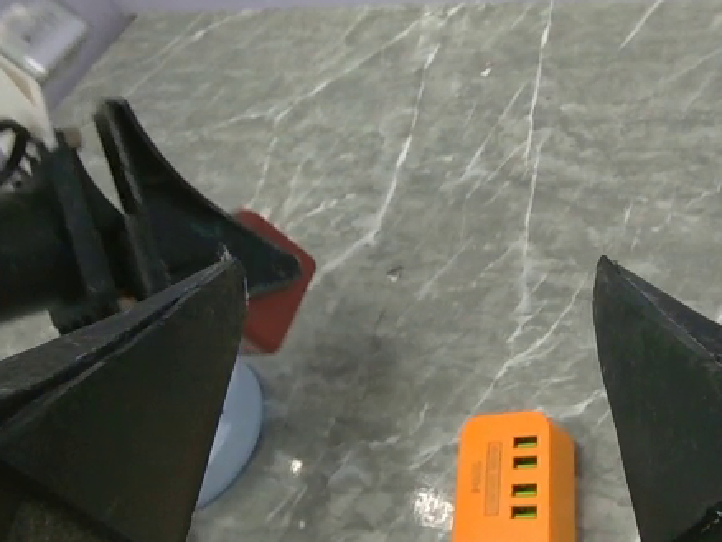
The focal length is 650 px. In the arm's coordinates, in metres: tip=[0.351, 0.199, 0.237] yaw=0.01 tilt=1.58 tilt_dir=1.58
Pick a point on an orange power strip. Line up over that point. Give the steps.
Orange power strip: pixel (515, 496)
Going straight down, the gripper lands at: (570, 512)
Gap right in the image ~ -0.023 m
Gap up in the image ~ 0.005 m
Image right, in the arm's axes = (cos(yaw), sin(yaw)) = (cos(0.01), sin(0.01)) = (1.000, 0.010)
Image up, in the arm's axes = (-sin(yaw), cos(yaw)) = (-0.010, 1.000)
Move = gap right * image right + gap up * image up = -0.023 * (1.000, 0.010) + 0.005 * (-0.010, 1.000) = (-0.023, 0.005) m
Target = tip + move = (0.351, 0.199) + (-0.023, 0.005) = (0.328, 0.204) m
Length of the move = sqrt((-0.023)**2 + 0.005**2) = 0.024 m
Lined up before moving (within 0.02 m)? 0.024 >= 0.02, so no
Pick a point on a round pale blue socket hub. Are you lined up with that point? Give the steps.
Round pale blue socket hub: pixel (236, 435)
Going straight down, the gripper lands at: (570, 512)
Gap right in the image ~ -0.187 m
Gap up in the image ~ 0.054 m
Image right, in the arm's axes = (cos(yaw), sin(yaw)) = (cos(0.01), sin(0.01)) = (1.000, 0.010)
Image up, in the arm's axes = (-sin(yaw), cos(yaw)) = (-0.010, 1.000)
Move = gap right * image right + gap up * image up = -0.187 * (1.000, 0.010) + 0.054 * (-0.010, 1.000) = (-0.188, 0.052) m
Target = tip + move = (0.351, 0.199) + (-0.188, 0.052) = (0.163, 0.251) m
Length of the move = sqrt((-0.188)**2 + 0.052**2) = 0.195 m
Lined up (within 0.02 m)? 0.195 >= 0.02, so no
